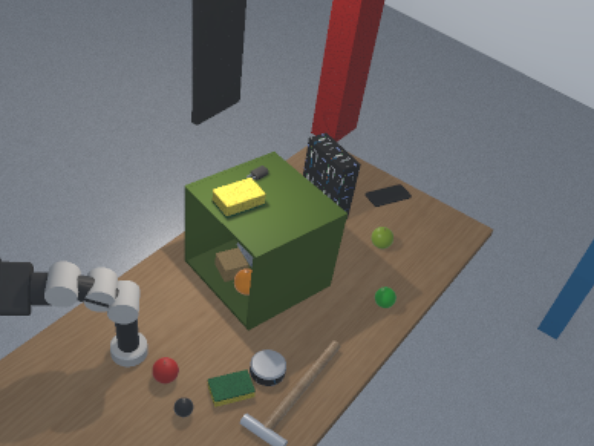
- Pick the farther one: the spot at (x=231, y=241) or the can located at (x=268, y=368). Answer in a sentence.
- The spot at (x=231, y=241) is the farther one.
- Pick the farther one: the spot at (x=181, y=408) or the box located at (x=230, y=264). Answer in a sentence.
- The box located at (x=230, y=264) is the farther one.
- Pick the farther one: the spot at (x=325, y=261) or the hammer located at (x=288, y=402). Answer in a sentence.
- The spot at (x=325, y=261) is the farther one.
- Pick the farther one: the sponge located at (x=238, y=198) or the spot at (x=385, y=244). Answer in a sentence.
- The spot at (x=385, y=244) is the farther one.
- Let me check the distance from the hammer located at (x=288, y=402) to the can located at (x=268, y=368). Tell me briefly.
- Estimated: 9 centimetres.
